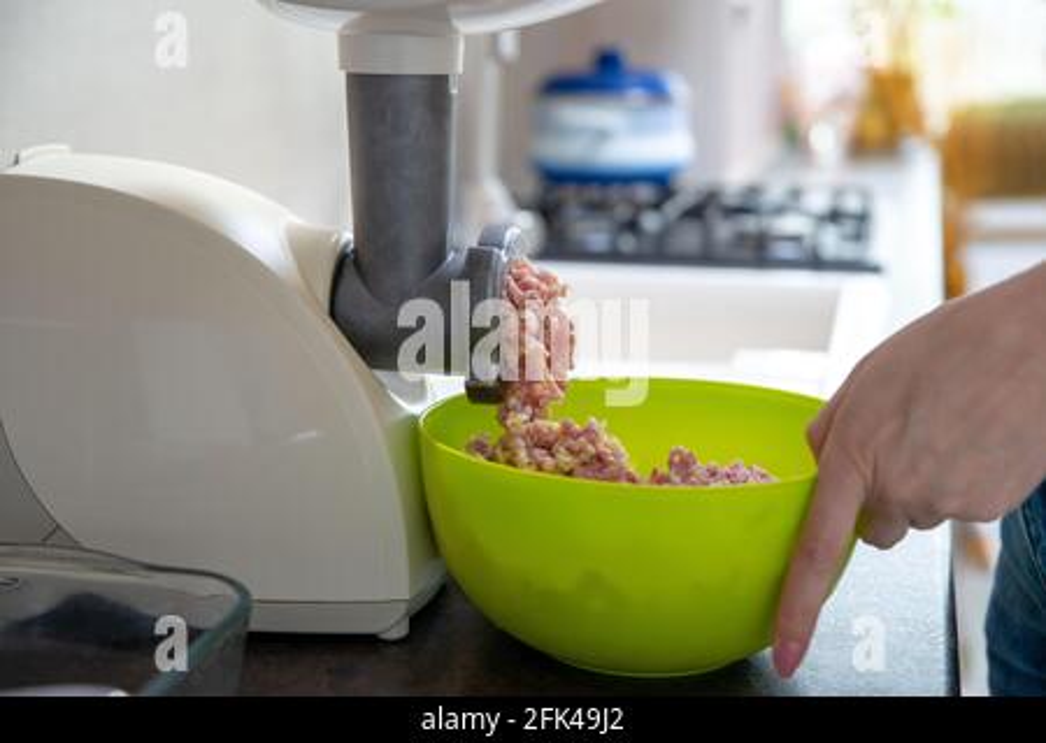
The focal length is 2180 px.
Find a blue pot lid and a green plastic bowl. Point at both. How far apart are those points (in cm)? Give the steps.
Blue pot lid: pixel (612, 80), depth: about 305.5 cm
Green plastic bowl: pixel (631, 535), depth: about 120.6 cm
Offset across the image: about 50.4 cm
Depth offset = 305.5 - 120.6 = 184.9 cm
Straight-line distance = sqrt(offset across the image^2 + depth offset^2) = sqrt(50.4^2 + 184.9^2) = 191.6 cm
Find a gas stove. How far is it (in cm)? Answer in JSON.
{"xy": [712, 226], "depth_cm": 274.1}
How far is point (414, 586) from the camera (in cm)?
130.4
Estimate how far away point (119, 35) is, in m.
1.562
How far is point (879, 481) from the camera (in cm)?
123.3
